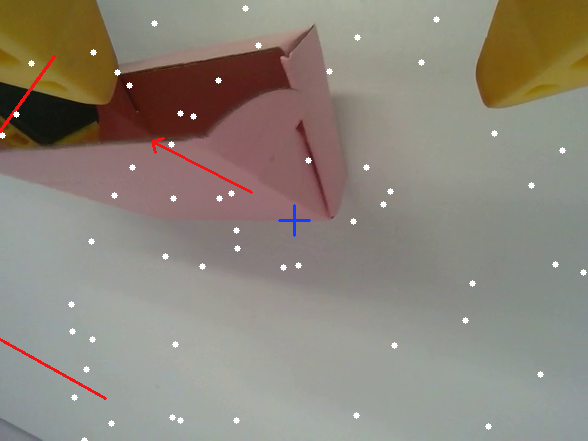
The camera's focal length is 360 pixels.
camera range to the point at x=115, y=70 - 9.5 centimetres.
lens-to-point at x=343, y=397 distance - 29.0 centimetres.
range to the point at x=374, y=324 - 26.6 centimetres.
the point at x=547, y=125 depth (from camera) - 20.0 centimetres.
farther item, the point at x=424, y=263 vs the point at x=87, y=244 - The point at x=87, y=244.
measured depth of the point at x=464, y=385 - 25.0 centimetres.
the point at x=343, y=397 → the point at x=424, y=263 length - 13.2 centimetres.
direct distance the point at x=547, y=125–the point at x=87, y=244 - 39.8 centimetres.
